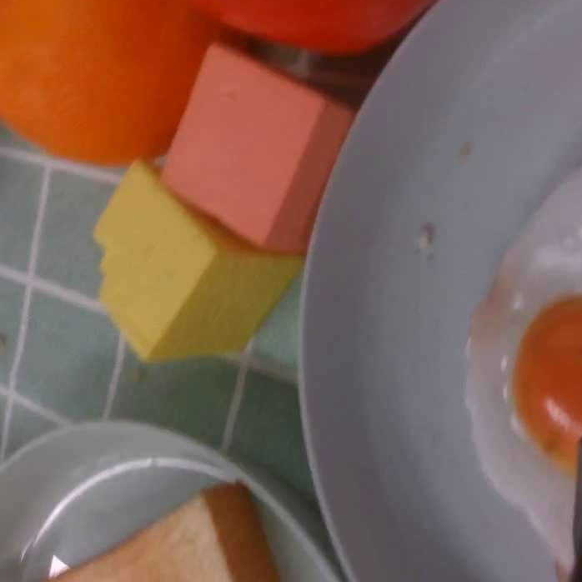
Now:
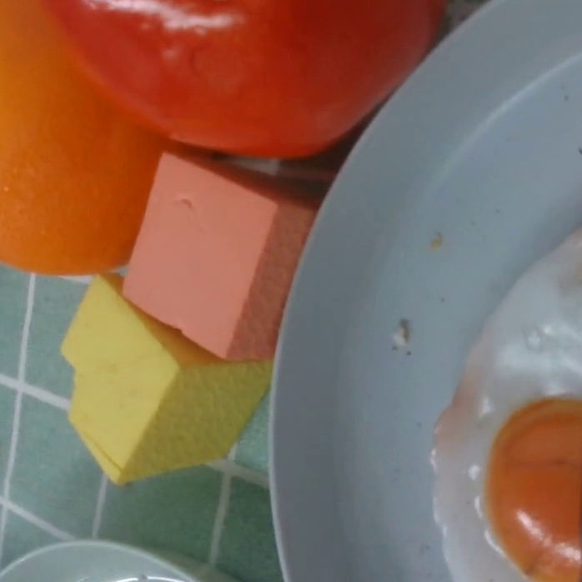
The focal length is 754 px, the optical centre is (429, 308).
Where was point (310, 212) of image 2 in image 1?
[349, 114]
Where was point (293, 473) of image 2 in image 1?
[318, 358]
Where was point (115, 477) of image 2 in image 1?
[144, 356]
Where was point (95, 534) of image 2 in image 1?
[105, 423]
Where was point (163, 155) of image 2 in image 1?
[211, 47]
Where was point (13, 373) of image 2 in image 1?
[23, 268]
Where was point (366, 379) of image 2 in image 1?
[390, 276]
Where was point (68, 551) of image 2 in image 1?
[85, 433]
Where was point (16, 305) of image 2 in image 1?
[29, 201]
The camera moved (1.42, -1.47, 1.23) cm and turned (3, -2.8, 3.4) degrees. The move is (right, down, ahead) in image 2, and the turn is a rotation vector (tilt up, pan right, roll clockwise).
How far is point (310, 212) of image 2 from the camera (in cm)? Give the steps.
Match in image 1: (349, 114)
Lens distortion: small
Without the rotation = (349, 114) rotated by (-3, 2.8, -3.4) degrees = (377, 160)
Parallax in x = 377 − 310 = 67 px
Pixels from centre = 377 − 429 = -52 px
Depth = (focal length × move right − pixels from centre × move ahead) ÷ parallax = (754 × 1.42 − (-52) × 1.23) ÷ 67 = (1070.68 − (-63.96)) ÷ 67 = 1134.64 ÷ 67 = 16.9 cm
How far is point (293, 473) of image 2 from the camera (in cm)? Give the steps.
Match in image 1: (318, 358)
Lens distortion: small
Without the rotation = (318, 358) rotated by (-3, 2.8, -3.4) degrees = (359, 403)
Parallax in y = 403 − 473 = -70 px
Pixels from centre = 403 − 308 = 95 px
Depth = (focal length × move down − pixels from centre × move ahead) ÷ parallax = (754 × (-1.47) − 95 × 1.23) ÷ (-70) = (-1108.38 − 116.85) ÷ (-70) = -1225.23 ÷ (-70) = 17.5 cm
